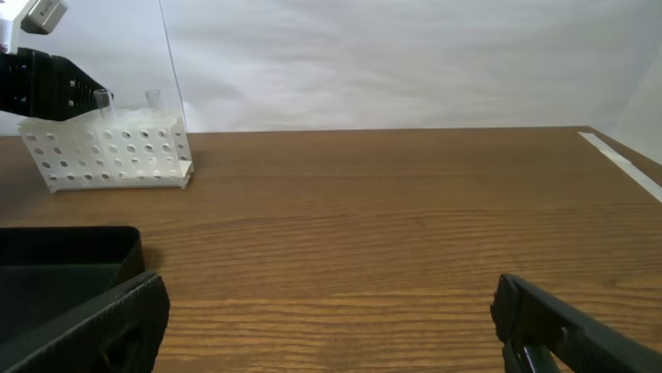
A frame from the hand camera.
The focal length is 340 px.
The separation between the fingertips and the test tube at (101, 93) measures 0.439 m.
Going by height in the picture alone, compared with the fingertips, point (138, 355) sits lower.
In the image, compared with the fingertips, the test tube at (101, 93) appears higher.
